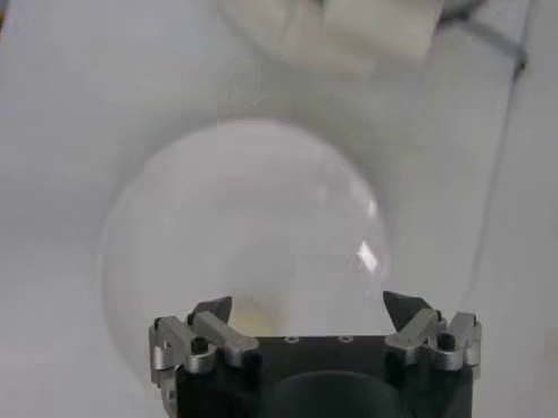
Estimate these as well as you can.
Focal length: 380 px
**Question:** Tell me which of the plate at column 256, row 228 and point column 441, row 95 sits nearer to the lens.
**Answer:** The plate at column 256, row 228

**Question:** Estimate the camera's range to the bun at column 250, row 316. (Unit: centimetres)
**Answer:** 41cm

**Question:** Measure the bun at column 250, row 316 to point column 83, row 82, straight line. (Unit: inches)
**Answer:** 11in

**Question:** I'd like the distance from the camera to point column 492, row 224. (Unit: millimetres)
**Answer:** 498mm

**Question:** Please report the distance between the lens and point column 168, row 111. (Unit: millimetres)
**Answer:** 386mm

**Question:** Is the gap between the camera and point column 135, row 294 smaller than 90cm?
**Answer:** Yes

